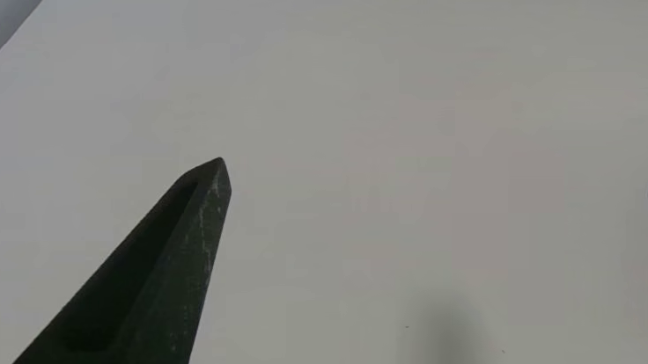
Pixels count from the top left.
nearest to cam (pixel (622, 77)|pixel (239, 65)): pixel (622, 77)
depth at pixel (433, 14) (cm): 33
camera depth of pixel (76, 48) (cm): 34
